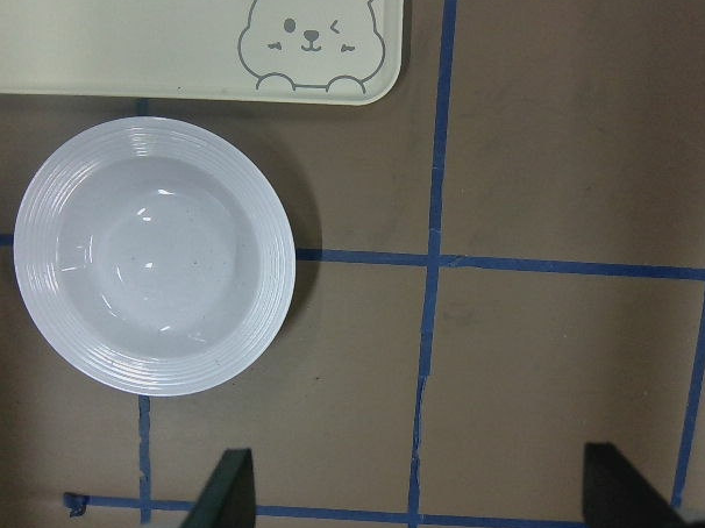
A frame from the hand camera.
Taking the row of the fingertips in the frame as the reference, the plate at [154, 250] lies above it.
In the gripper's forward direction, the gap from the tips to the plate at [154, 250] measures 30 centimetres.
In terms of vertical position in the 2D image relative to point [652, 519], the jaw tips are further up.
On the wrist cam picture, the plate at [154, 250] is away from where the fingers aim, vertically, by 4 centimetres up.
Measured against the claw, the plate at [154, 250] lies left.
